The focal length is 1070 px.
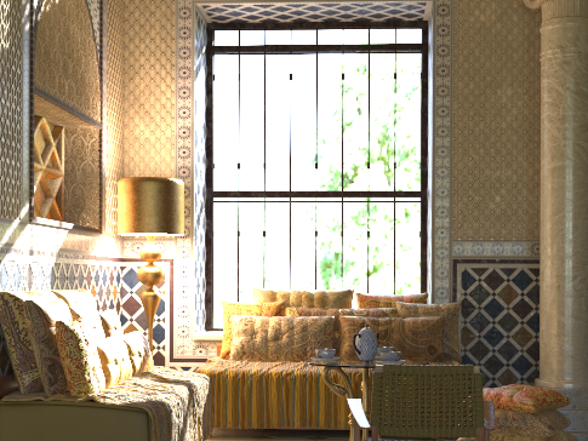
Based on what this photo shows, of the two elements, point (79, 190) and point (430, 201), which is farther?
point (430, 201)

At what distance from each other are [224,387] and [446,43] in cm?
479

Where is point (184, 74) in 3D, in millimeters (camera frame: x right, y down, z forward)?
(-1296, -1728, 12882)

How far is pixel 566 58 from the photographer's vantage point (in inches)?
459

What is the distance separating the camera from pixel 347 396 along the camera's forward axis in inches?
365

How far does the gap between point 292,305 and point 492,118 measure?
10.5 feet

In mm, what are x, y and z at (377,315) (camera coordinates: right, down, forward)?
(944, 1076, 12063)

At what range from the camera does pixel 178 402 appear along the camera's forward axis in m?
9.01

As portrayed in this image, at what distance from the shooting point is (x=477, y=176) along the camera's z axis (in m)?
12.6

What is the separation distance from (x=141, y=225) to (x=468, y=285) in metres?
3.86

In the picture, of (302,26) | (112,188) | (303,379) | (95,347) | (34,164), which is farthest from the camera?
(302,26)

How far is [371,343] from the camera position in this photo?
9.34 metres

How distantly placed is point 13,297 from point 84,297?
5.77 feet

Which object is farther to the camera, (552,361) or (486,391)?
(552,361)

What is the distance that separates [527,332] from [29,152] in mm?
6182

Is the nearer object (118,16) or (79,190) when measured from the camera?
(79,190)

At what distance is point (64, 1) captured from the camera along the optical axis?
10.5 meters

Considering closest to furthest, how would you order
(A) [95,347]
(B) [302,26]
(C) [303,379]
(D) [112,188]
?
(A) [95,347] → (C) [303,379] → (D) [112,188] → (B) [302,26]

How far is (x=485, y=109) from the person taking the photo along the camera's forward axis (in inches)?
497

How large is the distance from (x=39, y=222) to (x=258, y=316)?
130 inches

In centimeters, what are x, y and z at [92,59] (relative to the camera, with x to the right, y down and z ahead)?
(-213, -169, 1147)

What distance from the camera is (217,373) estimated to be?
11.4 metres

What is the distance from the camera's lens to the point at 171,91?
12890 millimetres
